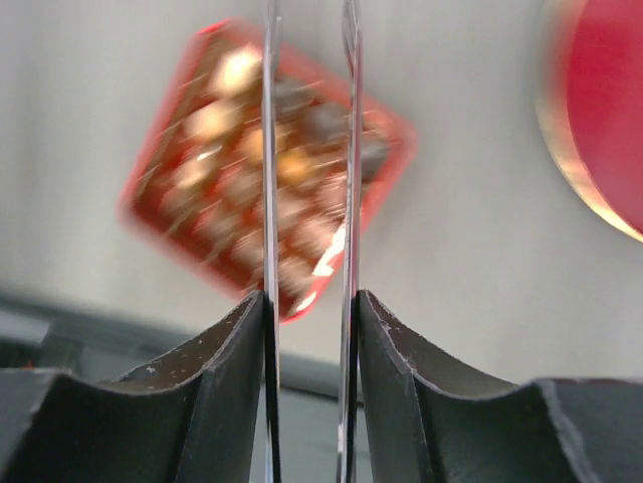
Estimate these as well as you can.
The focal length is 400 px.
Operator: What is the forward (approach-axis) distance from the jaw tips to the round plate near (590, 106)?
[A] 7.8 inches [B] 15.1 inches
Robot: [A] 7.8 inches
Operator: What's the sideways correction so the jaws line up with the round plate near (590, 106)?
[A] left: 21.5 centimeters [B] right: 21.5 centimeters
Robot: [B] right: 21.5 centimeters
